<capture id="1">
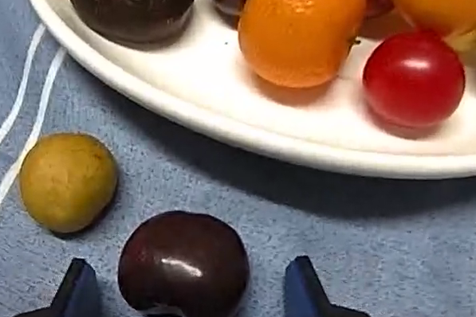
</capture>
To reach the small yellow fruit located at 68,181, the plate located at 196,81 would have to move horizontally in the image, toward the left.
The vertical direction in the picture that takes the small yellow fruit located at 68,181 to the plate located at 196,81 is up.
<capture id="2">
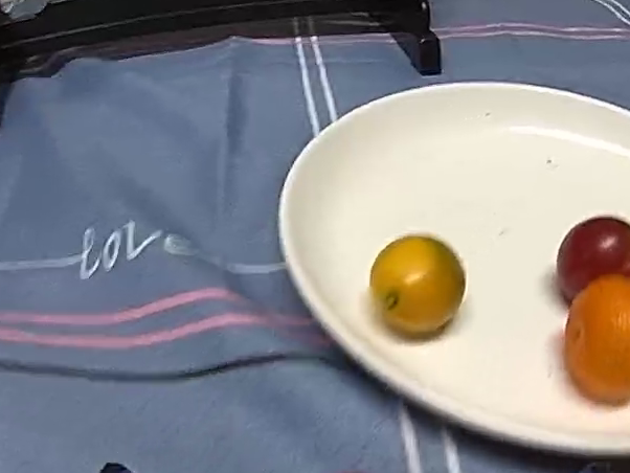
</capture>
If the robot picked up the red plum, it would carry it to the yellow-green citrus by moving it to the left in the frame.
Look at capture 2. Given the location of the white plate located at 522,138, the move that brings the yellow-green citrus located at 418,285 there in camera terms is 77 millimeters right, 90 millimeters up and 125 millimeters forward.
